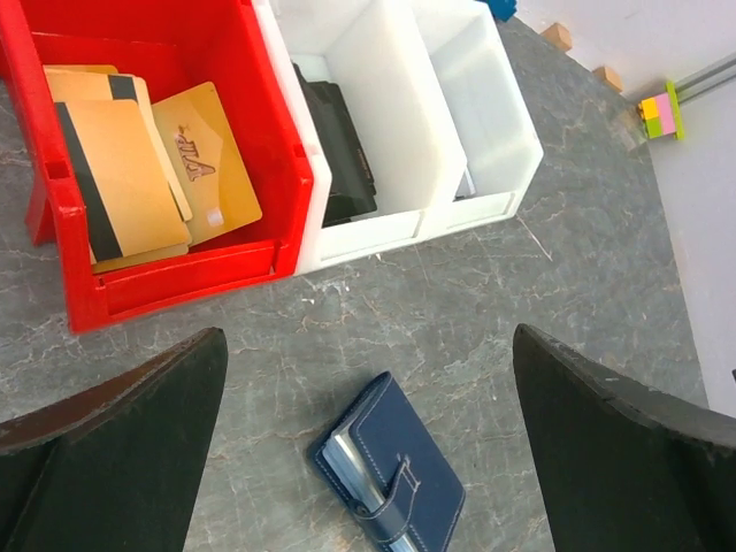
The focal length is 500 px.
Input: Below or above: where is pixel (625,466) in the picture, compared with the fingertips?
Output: Below
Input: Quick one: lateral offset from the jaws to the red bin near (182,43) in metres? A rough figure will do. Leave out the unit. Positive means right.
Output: -0.12
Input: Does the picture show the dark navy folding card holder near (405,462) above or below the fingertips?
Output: Below
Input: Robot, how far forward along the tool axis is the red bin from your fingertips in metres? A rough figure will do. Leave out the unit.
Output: 0.23
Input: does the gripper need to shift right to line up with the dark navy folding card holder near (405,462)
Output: Yes
